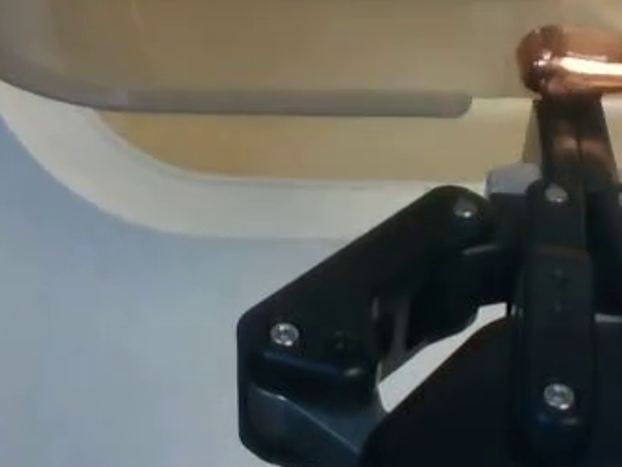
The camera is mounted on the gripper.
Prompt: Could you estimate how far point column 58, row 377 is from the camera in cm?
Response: 53.1

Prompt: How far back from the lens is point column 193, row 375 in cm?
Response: 52.7

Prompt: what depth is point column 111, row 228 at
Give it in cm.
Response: 51.4

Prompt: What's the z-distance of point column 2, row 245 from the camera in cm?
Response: 52.0

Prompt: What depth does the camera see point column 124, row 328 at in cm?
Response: 52.4

